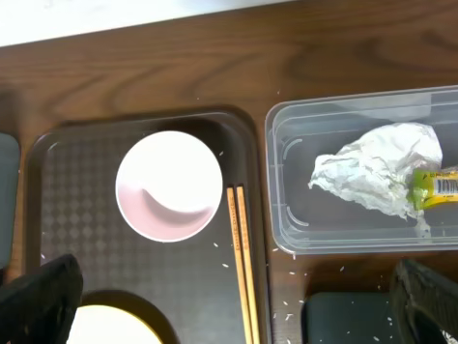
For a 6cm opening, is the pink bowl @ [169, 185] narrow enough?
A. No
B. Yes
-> A
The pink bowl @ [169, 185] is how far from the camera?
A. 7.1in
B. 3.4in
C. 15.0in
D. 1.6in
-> C
